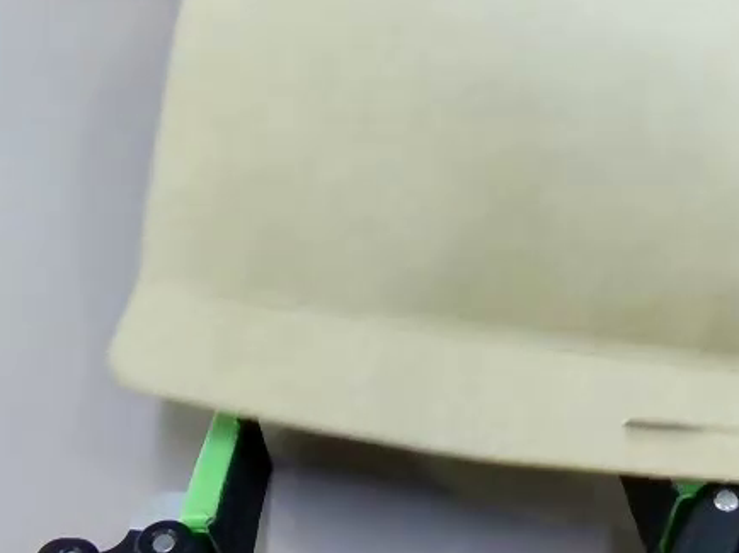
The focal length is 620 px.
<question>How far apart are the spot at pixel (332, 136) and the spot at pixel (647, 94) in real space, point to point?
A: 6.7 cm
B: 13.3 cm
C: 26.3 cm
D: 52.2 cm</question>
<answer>A</answer>
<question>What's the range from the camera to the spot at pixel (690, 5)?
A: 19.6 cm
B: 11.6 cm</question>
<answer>B</answer>
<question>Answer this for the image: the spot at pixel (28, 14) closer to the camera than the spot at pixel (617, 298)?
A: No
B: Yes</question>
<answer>A</answer>
